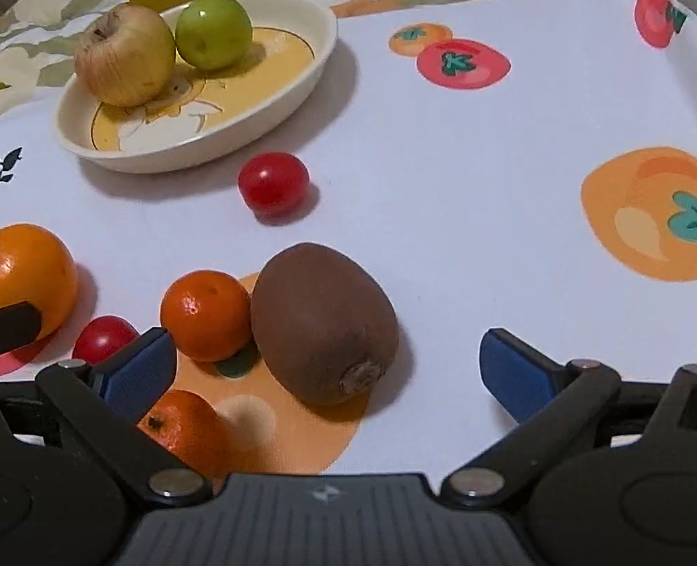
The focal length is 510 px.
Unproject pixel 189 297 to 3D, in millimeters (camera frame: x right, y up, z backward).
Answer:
(-61, -6, -190)

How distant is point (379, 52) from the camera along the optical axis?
1.061 feet

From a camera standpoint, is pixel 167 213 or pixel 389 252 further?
pixel 167 213

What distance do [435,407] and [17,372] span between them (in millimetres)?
197

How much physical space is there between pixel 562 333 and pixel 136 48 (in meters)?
0.288

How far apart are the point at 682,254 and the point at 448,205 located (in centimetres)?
11.5

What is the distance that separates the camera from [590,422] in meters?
0.076

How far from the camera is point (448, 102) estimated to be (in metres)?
0.280

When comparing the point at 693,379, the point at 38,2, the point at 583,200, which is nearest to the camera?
the point at 693,379

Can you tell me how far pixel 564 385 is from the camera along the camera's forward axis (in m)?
0.100

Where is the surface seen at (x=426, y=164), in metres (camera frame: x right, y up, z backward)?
(0.040, 0.060, -0.254)

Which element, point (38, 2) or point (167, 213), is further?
point (38, 2)

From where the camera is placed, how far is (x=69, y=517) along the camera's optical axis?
0.160ft

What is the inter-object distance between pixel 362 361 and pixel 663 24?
306 millimetres

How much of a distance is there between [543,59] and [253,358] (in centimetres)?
25.6

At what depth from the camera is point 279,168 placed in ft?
0.766

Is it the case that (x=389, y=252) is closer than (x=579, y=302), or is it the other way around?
(x=579, y=302)

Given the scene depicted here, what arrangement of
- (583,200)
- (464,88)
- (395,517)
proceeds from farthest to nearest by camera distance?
(464,88), (583,200), (395,517)

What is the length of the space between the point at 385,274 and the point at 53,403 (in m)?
0.161

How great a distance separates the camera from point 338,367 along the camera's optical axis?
159mm

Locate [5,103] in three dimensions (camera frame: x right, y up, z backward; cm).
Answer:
(-63.6, 31.2, -74.8)

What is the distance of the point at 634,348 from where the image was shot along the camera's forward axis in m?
0.178

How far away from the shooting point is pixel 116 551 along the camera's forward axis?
0.046 metres
